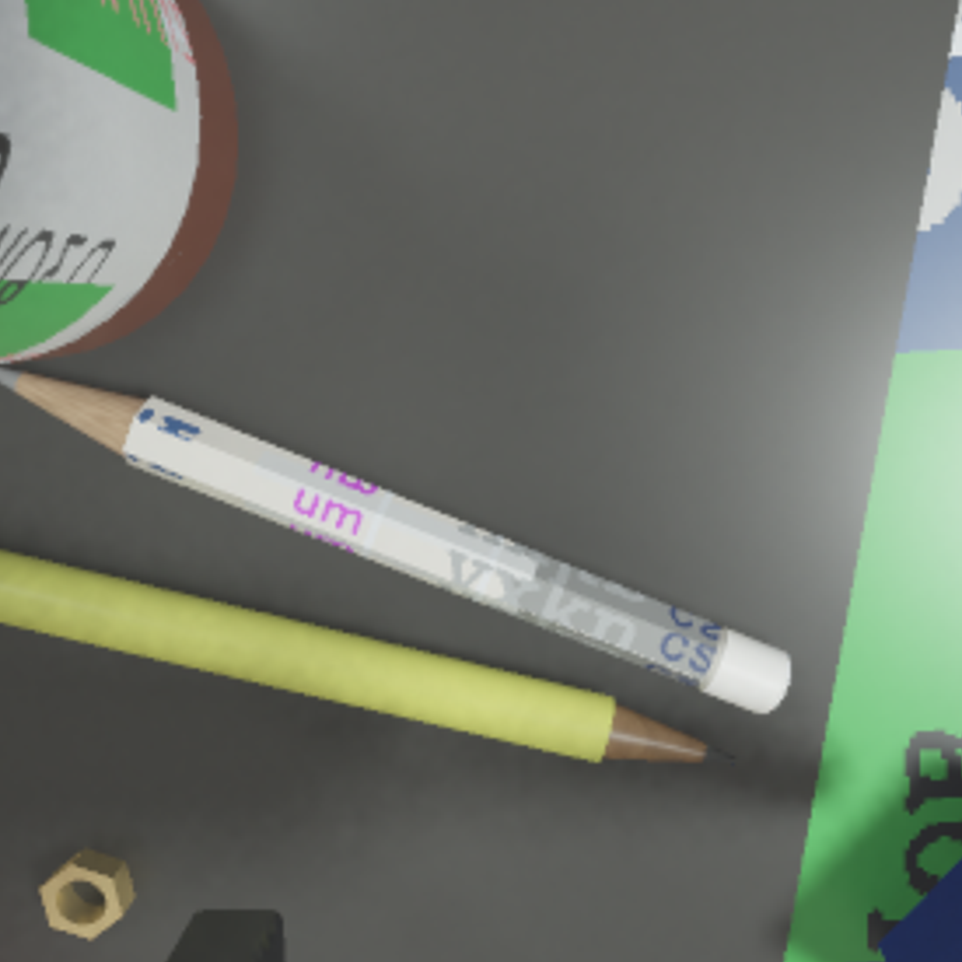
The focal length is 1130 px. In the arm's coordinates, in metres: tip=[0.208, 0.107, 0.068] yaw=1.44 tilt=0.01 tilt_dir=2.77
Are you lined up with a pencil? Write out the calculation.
Pencil: at (414, 540)
Spot straight below the gripper: (632, 805)
Gap right in the picture ≈ -0.027 m
Gap up in the picture ≈ 0.039 m
Picture right, in the arm's axes = (cos(yaw), sin(yaw)) = (cos(1.44), sin(1.44)) = (0.130, 0.991)
Picture up, in the arm's axes = (-sin(yaw), cos(yaw)) = (-0.991, 0.130)
Move = gap right * picture right + gap up * picture up = -0.027 * (0.130, 0.991) + 0.039 * (-0.991, 0.130) = (-0.042, -0.022) m
New position = tip + move = (0.208, 0.107) + (-0.042, -0.022) = (0.166, 0.085) m
Length of the move = sqrt((-0.042)^2 + (-0.022)^2) = 0.047 m
Lined up (within 0.02 m)? 0.047 >= 0.02, so no
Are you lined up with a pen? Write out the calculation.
Pen: at (187, 631)
Spot straight below the gripper: (632, 805)
Gap right in the picture ≈ -0.055 m
Gap up in the picture ≈ 0.027 m
Picture right, in the arm's axes = (cos(yaw), sin(yaw)) = (cos(1.44), sin(1.44)) = (0.130, 0.991)
Picture up, in the arm's axes = (-sin(yaw), cos(yaw)) = (-0.991, 0.130)
Move = gap right * picture right + gap up * picture up = -0.055 * (0.130, 0.991) + 0.027 * (-0.991, 0.130) = (-0.034, -0.051) m
New position = tip + move = (0.208, 0.107) + (-0.034, -0.051) = (0.174, 0.056) m
Length of the move = sqrt((-0.034)^2 + (-0.051)^2) = 0.061 m
Lined up (within 0.02 m)? 0.061 >= 0.02, so no
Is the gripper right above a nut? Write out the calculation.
Nut: at (78, 911)
Spot straight below the gripper: (632, 805)
Gap right in the picture ≈ -0.075 m
Gap up in the picture ≈ -0.014 m
Picture right, in the arm's axes = (cos(yaw), sin(yaw)) = (cos(1.44), sin(1.44)) = (0.130, 0.991)
Picture up, in the arm's axes = (-sin(yaw), cos(yaw)) = (-0.991, 0.130)
Move = gap right * picture right + gap up * picture up = -0.075 * (0.130, 0.991) + (-0.014) * (-0.991, 0.130) = (0.004, -0.076) m
New position = tip + move = (0.208, 0.107) + (0.004, -0.076) = (0.212, 0.031) m
Length of the move = sqrt(0.004^2 + (-0.076)^2) = 0.076 m
Lined up (within 0.02 m)? 0.076 >= 0.02, so no
